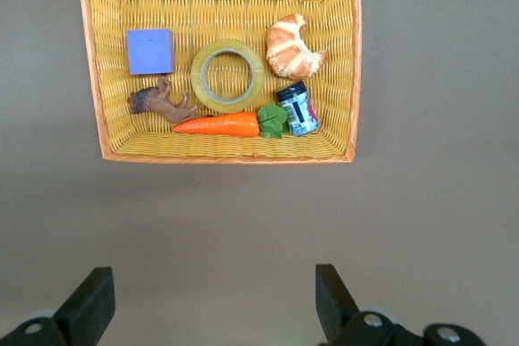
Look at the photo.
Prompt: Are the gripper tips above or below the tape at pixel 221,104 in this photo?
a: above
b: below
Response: b

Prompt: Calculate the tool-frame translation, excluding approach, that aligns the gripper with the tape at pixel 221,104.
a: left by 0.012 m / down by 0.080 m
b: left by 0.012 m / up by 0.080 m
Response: b

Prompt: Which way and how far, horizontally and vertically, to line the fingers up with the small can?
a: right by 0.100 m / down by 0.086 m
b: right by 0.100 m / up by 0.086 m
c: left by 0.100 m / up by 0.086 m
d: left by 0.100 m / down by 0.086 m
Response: b

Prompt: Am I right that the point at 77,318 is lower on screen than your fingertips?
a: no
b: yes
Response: b

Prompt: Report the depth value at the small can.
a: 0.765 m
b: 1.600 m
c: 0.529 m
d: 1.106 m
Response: c

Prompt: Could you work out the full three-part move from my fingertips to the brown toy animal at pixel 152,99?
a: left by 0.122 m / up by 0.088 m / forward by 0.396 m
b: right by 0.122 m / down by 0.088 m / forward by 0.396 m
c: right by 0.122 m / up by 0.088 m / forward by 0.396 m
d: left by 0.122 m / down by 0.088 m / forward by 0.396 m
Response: a

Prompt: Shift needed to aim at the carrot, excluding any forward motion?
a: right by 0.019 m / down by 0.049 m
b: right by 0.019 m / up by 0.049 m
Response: b

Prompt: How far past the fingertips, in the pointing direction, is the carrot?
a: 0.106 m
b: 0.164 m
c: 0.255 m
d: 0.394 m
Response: d

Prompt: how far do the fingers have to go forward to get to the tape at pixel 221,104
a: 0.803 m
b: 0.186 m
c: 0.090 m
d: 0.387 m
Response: d

